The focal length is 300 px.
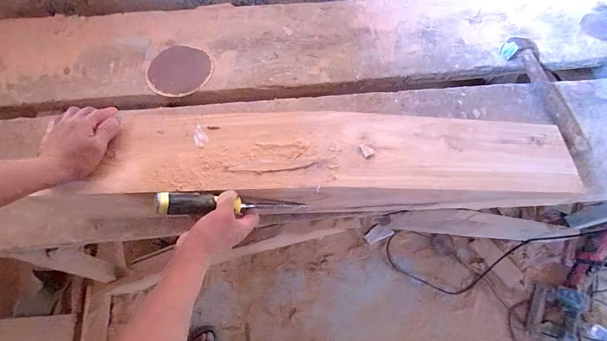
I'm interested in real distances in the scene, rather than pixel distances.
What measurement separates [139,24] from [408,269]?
126.5 cm

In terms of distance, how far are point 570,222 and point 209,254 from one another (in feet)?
3.761

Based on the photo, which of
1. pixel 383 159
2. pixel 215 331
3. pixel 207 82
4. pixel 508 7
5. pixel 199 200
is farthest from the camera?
pixel 215 331

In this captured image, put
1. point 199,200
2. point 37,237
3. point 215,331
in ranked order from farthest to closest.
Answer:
point 215,331
point 37,237
point 199,200

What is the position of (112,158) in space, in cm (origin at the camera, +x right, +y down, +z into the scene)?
(-32.1, -2.1, 49.9)

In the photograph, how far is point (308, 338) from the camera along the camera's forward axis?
111.4cm

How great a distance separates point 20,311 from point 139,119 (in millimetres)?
918

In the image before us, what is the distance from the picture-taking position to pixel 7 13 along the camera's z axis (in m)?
0.938

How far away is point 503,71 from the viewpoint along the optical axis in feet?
2.495

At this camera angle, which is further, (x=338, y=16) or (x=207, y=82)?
(x=338, y=16)

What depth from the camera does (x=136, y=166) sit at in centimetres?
49.4

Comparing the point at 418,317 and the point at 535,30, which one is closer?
the point at 535,30

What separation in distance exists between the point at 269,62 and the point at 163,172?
1.464 feet

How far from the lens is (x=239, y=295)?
1166 mm

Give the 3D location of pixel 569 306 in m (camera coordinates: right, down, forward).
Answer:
(0.944, 0.485, 1.054)

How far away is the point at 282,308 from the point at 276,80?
861 millimetres

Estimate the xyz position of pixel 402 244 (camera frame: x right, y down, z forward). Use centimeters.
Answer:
(41.3, 31.1, 124.3)

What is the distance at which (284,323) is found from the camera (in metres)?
1.132

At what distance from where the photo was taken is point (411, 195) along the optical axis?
1.715 feet

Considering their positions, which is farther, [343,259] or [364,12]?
[343,259]

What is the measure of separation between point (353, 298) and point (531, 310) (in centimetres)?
65.5

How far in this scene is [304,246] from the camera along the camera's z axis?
1.220 meters

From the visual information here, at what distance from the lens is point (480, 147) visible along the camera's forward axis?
548 millimetres
